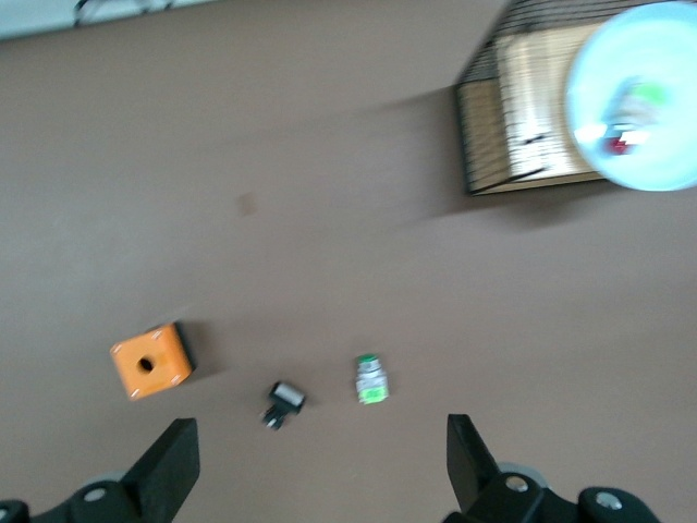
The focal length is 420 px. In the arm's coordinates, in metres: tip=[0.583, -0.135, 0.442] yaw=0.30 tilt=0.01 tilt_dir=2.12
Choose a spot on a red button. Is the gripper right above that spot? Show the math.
Red button: at (619, 145)
Going straight down, the gripper lands at: (345, 284)
Error right in the picture ≈ 0.287 m
Error up in the picture ≈ 0.159 m
Picture right, in the arm's axes = (cos(yaw), sin(yaw)) = (cos(0.30), sin(0.30)) = (0.955, 0.296)
Picture up, in the arm's axes = (-sin(yaw), cos(yaw)) = (-0.296, 0.955)
Move = error right × picture right + error up × picture up = 0.287 × (0.955, 0.296) + 0.159 × (-0.296, 0.955) = (0.227, 0.237) m
Target = tip + move = (0.583, -0.135) + (0.227, 0.237) = (0.810, 0.102) m
Distance to move = √(0.227² + 0.237²) = 0.328 m
Lined up (within 0.02 m)? 0.328 ≥ 0.02, so no
